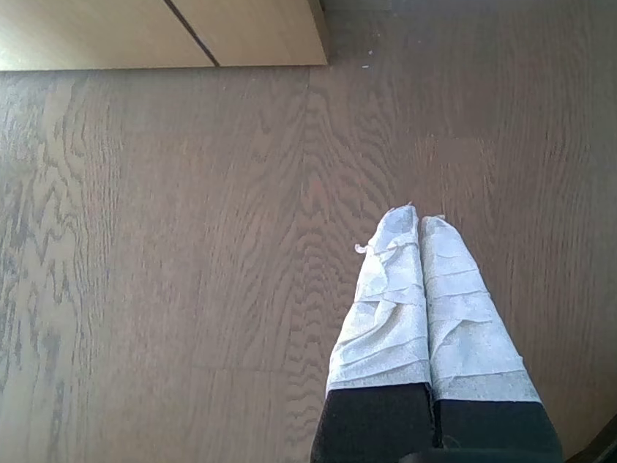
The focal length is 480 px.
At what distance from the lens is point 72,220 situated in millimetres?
725

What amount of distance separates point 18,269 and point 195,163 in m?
0.293

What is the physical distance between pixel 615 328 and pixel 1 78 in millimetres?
944

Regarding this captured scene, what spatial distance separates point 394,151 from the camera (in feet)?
2.142

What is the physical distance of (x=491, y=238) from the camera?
61.0 centimetres

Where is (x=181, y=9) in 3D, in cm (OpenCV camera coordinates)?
(-14.3, -25.5, 57.9)

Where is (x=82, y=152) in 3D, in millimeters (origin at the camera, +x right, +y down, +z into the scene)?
(-323, -114, 738)

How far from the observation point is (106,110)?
0.741m

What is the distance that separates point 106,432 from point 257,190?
1.254 ft

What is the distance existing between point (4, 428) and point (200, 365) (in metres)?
0.283

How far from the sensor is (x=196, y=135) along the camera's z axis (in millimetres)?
710

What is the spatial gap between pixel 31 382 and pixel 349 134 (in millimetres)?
554

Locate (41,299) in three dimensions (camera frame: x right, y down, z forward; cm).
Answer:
(-37.0, 9.6, 71.5)

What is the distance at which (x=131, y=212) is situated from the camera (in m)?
0.710

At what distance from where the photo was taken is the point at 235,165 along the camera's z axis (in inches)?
27.26

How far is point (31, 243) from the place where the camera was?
73.1cm

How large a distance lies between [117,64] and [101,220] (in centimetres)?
22.0

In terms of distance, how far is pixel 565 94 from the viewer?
2.039ft
